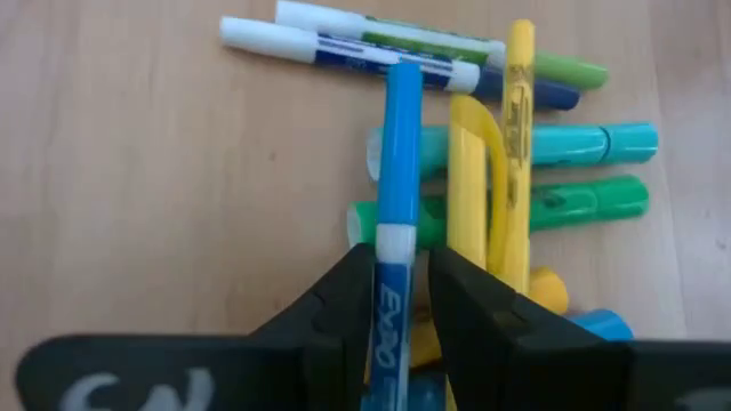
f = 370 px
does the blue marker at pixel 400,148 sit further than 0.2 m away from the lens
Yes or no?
No.
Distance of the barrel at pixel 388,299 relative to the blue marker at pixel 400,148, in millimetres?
Approx. 42 mm.
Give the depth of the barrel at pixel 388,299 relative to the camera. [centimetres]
Approx. 9.8 cm.
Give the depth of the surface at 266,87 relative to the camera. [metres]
Approx. 0.121 m.
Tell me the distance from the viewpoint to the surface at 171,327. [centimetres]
Approx. 10.4 cm.
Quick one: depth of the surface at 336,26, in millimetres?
Approx. 124 mm.
